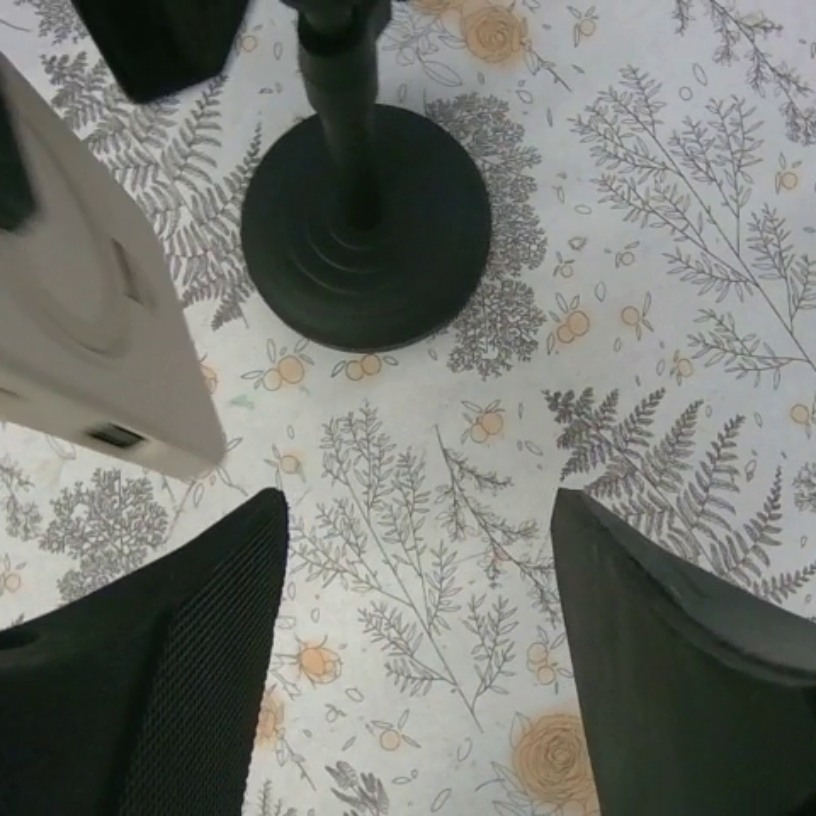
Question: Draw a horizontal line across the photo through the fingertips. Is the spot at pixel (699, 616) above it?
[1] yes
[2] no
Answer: [2]

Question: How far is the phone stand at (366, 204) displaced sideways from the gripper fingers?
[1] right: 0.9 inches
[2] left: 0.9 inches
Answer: [2]

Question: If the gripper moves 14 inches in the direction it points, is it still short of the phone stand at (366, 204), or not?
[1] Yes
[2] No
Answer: [2]

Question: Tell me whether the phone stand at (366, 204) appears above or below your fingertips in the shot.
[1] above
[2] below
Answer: [1]

